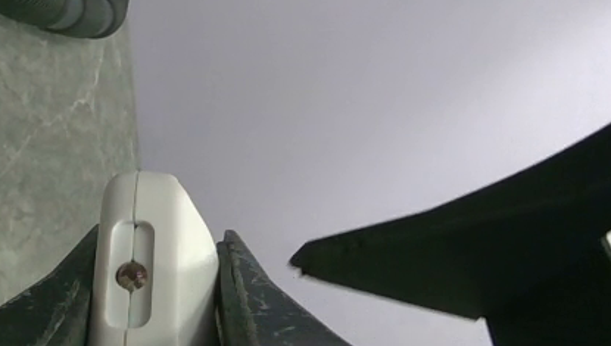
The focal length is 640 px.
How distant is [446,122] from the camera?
0.862 m

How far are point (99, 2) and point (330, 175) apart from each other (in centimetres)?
40.3

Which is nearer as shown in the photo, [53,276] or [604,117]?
[53,276]

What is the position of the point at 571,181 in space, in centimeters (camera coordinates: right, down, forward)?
(7.2, 0.2, 18.8)

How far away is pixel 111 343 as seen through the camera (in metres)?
0.094

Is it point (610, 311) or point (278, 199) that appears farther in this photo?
point (278, 199)

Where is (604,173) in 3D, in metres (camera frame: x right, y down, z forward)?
(0.079, 0.000, 0.186)

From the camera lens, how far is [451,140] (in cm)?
85.9

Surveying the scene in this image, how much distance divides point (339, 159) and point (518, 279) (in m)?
0.647

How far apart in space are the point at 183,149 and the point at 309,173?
0.567 feet

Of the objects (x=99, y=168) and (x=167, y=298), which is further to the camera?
(x=99, y=168)

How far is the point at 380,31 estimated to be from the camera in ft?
2.863

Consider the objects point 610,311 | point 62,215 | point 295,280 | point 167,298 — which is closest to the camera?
point 167,298

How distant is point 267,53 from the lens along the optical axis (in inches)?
34.18

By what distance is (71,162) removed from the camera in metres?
0.560

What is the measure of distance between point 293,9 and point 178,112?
0.691 feet

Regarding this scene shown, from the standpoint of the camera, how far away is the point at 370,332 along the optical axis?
0.832 metres

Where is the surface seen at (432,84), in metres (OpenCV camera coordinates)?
(0.160, -0.116, 0.866)

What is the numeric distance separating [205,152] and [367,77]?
23.7 centimetres

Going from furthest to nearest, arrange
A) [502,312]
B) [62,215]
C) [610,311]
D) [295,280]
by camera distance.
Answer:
[295,280]
[62,215]
[502,312]
[610,311]

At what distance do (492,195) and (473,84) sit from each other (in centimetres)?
70.3

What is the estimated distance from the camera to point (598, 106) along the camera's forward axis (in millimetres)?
867

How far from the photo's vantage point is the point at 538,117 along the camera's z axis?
86.5cm
